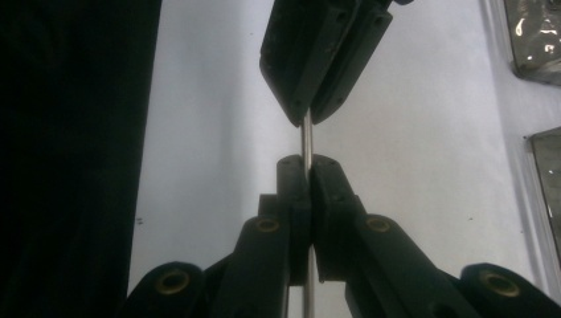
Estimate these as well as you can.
Comparing how far the spot at pixel x=458, y=123 and the spot at pixel x=109, y=253 are from the camera, the farther is the spot at pixel x=458, y=123.
In camera coordinates, the spot at pixel x=379, y=187 has a depth of 16.6 centimeters.
The depth of the spot at pixel x=496, y=155 is 20.1 centimeters.
The photo places the spot at pixel x=474, y=126 at a depth of 20.1 centimeters.
Out of the spot at pixel x=117, y=302 and the spot at pixel x=266, y=200, closest to the camera is the spot at pixel x=266, y=200.
Between the spot at pixel x=109, y=253 and the spot at pixel x=458, y=123, the distance is 22.0 centimeters.
The distance of the spot at pixel x=117, y=302 from the spot at pixel x=379, y=187 is about 14.1 centimeters.
